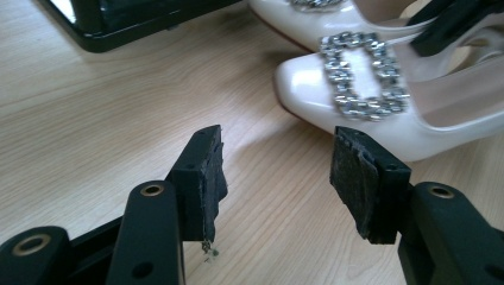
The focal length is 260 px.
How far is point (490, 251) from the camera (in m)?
0.051
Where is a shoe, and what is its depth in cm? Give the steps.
Location: (359, 16)
Endpoints: (269, 25), (426, 25)
Span in the image = 426 - 269 = 157 px
Actual span: about 10.9 cm
Distance from the camera = focal length * actual span / span in the image = 260 * 10.9 / 157 = 18.1 cm
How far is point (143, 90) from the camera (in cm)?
18.0
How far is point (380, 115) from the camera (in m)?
0.147
